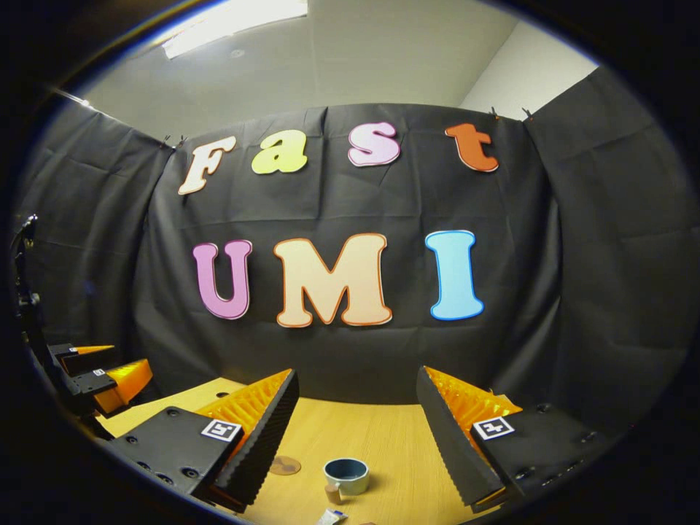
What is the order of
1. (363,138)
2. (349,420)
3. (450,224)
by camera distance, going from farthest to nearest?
1. (363,138)
2. (450,224)
3. (349,420)

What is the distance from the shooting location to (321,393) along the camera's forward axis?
68.0 cm

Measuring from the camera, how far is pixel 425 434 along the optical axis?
0.43 m

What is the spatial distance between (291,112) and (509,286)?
1.19m

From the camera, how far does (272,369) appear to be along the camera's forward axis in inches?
27.82

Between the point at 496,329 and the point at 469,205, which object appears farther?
the point at 469,205

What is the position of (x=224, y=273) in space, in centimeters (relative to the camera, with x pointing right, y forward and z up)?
(-43.0, 71.5, -4.1)

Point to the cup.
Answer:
(345, 475)

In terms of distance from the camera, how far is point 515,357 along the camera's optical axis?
58.8 centimetres

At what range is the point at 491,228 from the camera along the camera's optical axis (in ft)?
2.28

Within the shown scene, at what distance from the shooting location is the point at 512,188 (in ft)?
2.38

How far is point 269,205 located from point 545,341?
1118 mm

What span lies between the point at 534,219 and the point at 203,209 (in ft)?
4.15

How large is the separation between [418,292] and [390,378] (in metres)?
0.32

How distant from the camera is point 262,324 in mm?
716

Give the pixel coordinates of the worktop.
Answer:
[396,452]

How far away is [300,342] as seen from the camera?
27.69 inches

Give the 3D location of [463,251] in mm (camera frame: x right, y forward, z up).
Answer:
(363, 686, 43)

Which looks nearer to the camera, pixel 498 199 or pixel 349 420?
pixel 349 420
